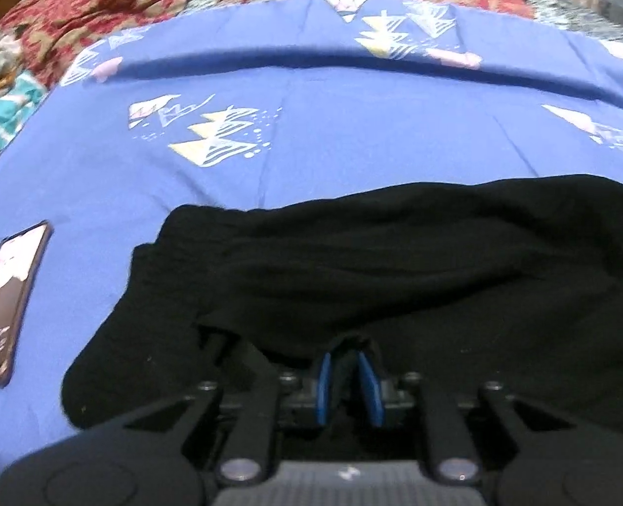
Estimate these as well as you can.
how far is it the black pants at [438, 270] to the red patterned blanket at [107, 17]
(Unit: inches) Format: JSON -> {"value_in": 35.3}
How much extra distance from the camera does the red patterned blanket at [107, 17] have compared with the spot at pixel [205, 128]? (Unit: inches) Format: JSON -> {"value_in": 10.1}
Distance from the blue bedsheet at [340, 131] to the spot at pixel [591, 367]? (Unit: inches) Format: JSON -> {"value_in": 11.9}
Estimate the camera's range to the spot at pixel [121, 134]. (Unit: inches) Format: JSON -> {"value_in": 15.1}
